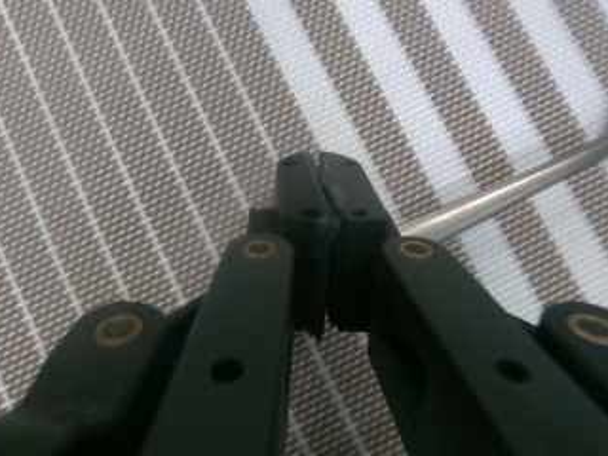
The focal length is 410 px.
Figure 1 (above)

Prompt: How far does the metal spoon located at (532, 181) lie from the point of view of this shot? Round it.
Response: 12 cm

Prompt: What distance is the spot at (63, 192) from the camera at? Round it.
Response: 11 cm

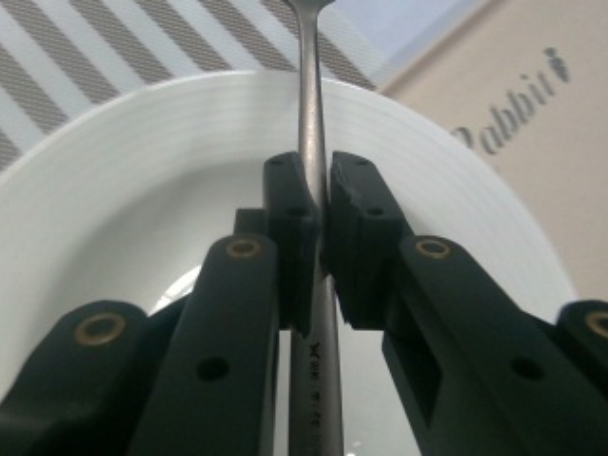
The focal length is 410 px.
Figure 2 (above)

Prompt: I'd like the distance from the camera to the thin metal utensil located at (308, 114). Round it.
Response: 11 cm

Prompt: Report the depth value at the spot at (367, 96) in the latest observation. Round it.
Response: 15 cm

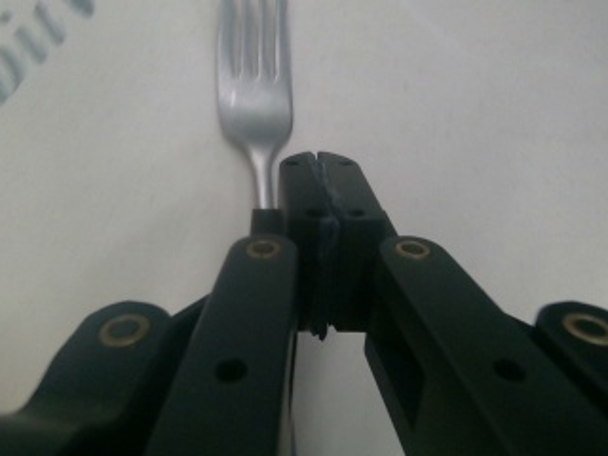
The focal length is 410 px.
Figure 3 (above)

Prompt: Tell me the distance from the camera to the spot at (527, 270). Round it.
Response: 15 cm

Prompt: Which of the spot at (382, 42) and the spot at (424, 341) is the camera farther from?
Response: The spot at (382, 42)

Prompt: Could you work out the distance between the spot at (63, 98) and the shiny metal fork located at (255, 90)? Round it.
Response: 6 cm

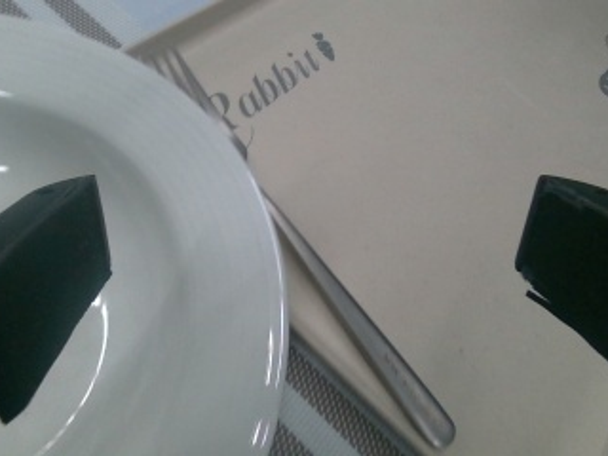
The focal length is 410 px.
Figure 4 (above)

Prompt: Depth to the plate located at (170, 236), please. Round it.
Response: 14 cm

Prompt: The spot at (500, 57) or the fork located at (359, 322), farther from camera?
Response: The spot at (500, 57)

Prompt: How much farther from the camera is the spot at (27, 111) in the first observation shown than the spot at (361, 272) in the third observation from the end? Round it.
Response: 2 cm

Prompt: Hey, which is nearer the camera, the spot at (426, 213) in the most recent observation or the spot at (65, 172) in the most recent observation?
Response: The spot at (65, 172) in the most recent observation

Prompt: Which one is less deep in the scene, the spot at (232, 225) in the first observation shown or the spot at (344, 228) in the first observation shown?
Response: The spot at (344, 228) in the first observation shown

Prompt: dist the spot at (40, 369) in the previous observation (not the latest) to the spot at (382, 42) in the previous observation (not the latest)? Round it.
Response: 15 cm

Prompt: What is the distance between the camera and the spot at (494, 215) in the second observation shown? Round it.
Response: 15 cm

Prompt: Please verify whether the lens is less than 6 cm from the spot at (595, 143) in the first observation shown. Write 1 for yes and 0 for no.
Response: 0

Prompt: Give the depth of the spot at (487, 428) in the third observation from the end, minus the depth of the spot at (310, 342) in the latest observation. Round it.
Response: -10 cm

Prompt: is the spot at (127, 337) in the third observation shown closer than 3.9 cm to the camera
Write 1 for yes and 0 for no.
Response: 0

